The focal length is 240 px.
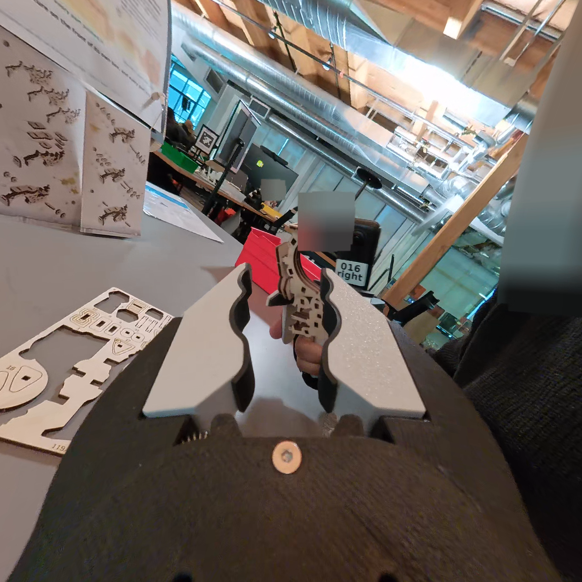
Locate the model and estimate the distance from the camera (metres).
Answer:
[300, 302], 0.176 metres

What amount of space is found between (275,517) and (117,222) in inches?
16.50

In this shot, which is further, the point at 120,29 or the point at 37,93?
the point at 120,29

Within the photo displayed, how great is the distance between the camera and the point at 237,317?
96 mm

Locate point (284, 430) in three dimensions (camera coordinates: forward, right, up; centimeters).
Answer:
(24.4, -0.7, -14.0)

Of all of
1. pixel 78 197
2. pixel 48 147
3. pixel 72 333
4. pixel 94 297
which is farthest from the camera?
pixel 78 197

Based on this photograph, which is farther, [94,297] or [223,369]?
[94,297]

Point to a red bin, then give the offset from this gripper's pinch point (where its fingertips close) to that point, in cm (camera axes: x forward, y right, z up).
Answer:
(264,261), offset (40.6, -6.0, 5.3)

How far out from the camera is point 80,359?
179mm

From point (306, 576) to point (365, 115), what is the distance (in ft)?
19.149

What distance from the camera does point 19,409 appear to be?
13.6 centimetres

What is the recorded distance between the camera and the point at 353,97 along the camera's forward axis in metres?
4.290

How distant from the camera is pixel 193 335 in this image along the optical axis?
0.279 feet

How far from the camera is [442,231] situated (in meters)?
2.689

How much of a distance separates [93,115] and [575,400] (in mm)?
534

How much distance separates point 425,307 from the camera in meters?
2.037

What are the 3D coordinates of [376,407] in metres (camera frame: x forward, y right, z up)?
(0.064, 0.022, -0.030)

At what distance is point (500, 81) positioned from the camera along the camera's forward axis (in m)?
1.997

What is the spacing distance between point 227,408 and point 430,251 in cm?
311.2
